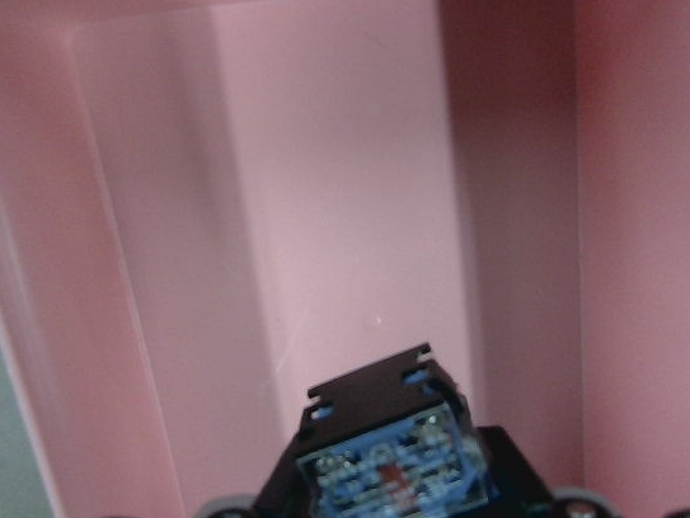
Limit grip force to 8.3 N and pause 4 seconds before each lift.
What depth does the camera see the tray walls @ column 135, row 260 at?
approx. 270 mm

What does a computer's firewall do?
Blocks unwanted network traffic

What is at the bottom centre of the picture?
It is a black device with a blue circuit board on it.

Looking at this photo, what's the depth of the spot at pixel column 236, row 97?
approx. 256 mm

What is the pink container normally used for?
Holding or storing things

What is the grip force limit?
8.3 N

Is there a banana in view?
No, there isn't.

